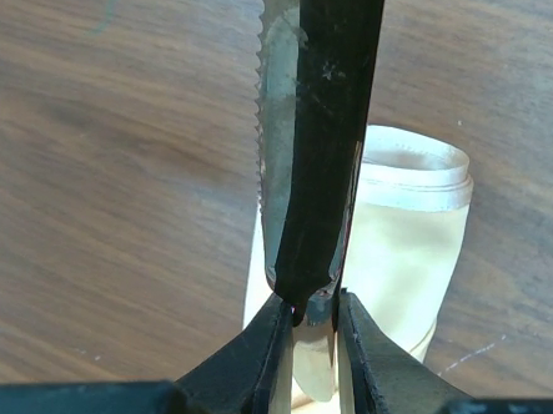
> Estimate depth: the spot at (494, 59).
a) 19.4cm
b) 41.3cm
a
> What depth would a depth sensor at the camera report for the spot at (151, 238)?
a) 5.6cm
b) 58.7cm
c) 12.2cm
d) 26.8cm
d
> camera to the knife at (330, 124) distance pls
a) 27.0cm
b) 18.7cm
c) 9.0cm
d) 13.0cm
c
> Between the spot at (222, 250) and the spot at (270, 177), which is further from where the shot was taken?
a) the spot at (270, 177)
b) the spot at (222, 250)
b
> Judging by depth only, is the spot at (456, 129) nearer to the viewer than the spot at (317, 13)?
a) No
b) Yes
a
> i need the depth for the spot at (41, 132)
a) 13.6cm
b) 6.8cm
c) 54.6cm
d) 27.2cm
d
